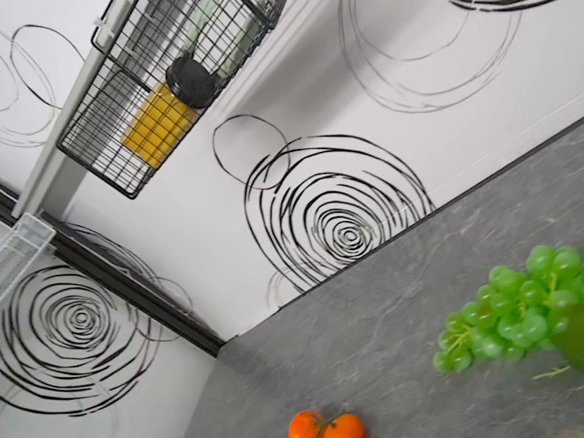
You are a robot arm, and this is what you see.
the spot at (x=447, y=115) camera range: 585 millimetres
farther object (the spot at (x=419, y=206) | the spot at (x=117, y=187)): the spot at (x=419, y=206)
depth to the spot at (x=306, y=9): 574 millimetres
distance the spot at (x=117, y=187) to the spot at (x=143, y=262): 457 millimetres
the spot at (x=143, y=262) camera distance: 976 millimetres
